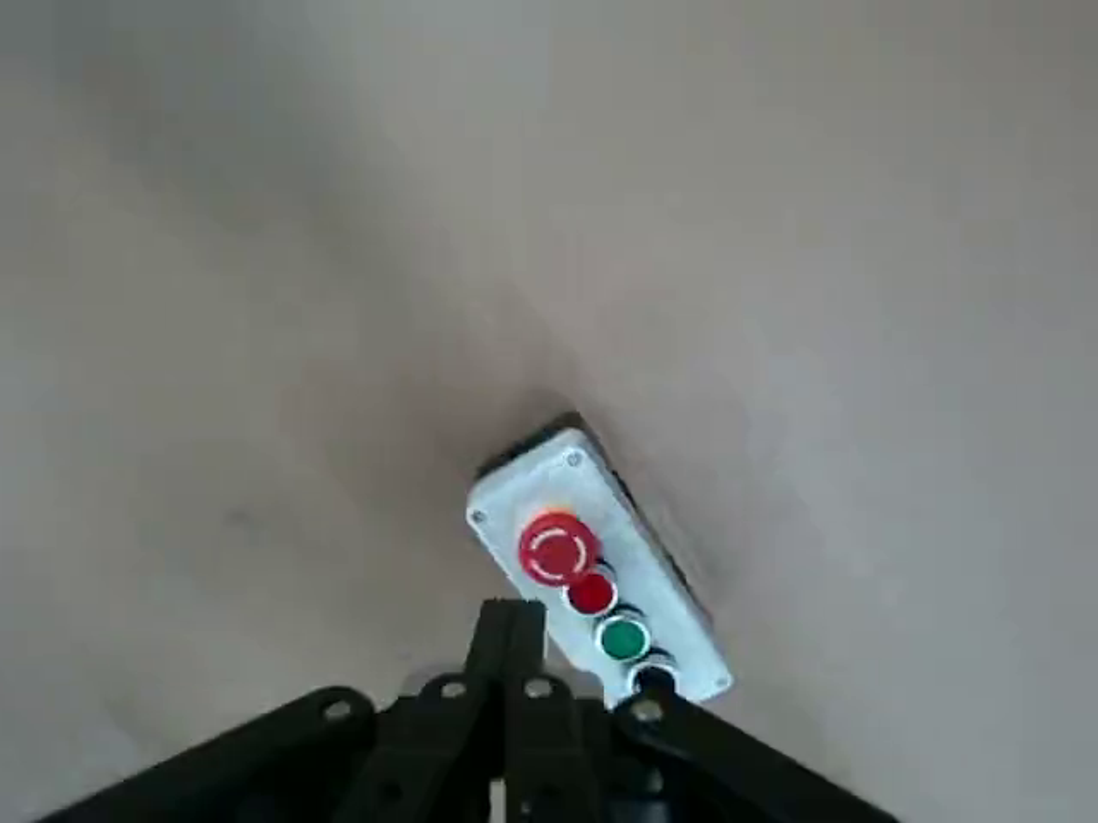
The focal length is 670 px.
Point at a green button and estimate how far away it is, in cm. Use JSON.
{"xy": [623, 638], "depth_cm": 35.3}
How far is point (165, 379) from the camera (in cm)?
38.6
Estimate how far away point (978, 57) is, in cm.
33.4
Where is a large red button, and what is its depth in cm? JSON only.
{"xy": [558, 547], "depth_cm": 32.8}
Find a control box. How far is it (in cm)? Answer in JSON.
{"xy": [551, 510], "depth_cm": 33.6}
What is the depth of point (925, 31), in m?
0.330
